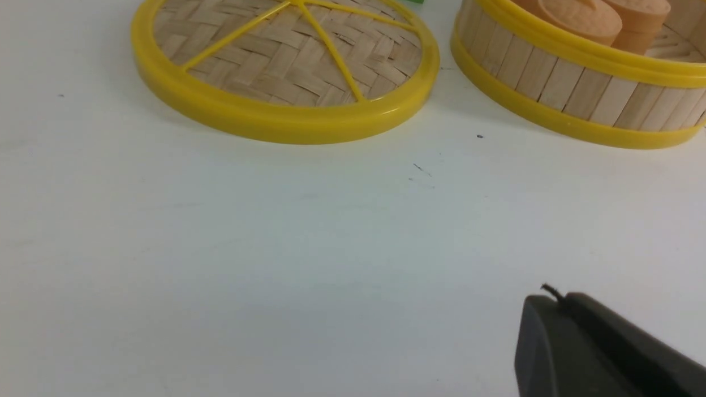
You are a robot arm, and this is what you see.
Input: Which of the spot at pixel column 620, row 72 and the spot at pixel column 623, row 290 is at the greater distance from the camera?
Output: The spot at pixel column 620, row 72
Input: Going by depth from the camera, is the spot at pixel column 532, row 311 the nearer one relative to the lid near column 286, row 61?
Output: Yes
Input: Which is the more faraway one, the spot at pixel column 230, row 318 or the basket near column 557, row 78?
Output: The basket near column 557, row 78
Input: Given the spot at pixel column 349, row 328 and the spot at pixel column 99, row 64, return the one closer to the camera.
Output: The spot at pixel column 349, row 328
Input: Does the gap between the lens and the spot at pixel column 217, row 51 exceed 200 mm?
Output: Yes
Input: In the actual world, the lid near column 286, row 61 is how far from the basket near column 557, row 78?
Output: 182 mm
